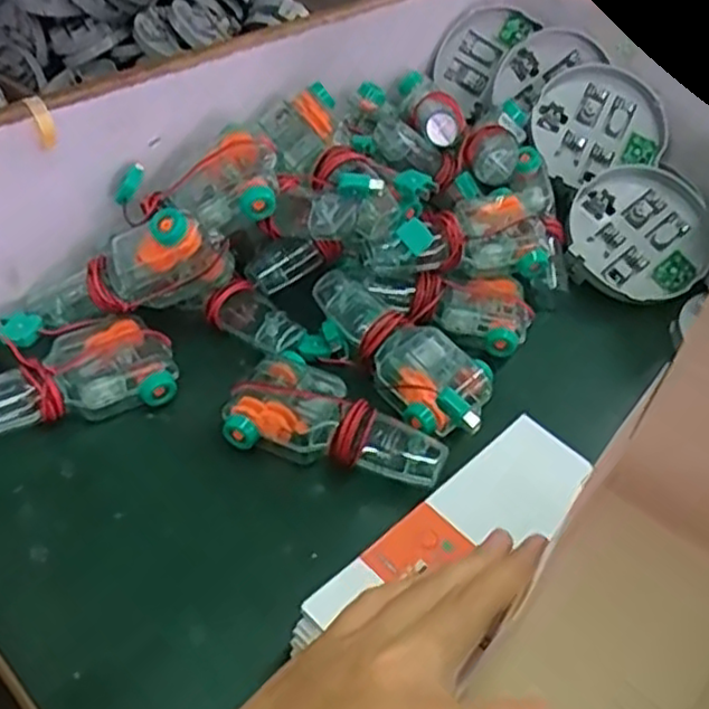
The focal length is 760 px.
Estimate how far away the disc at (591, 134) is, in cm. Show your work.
Edge pixels: (530, 126), (667, 126)
Actual size ≈ 10.9 cm
Apparent size = 667 - 530 = 137 px
Distance = focal length * actual size / apparent size = 760 * 10.9 / 137 = 60.5 cm
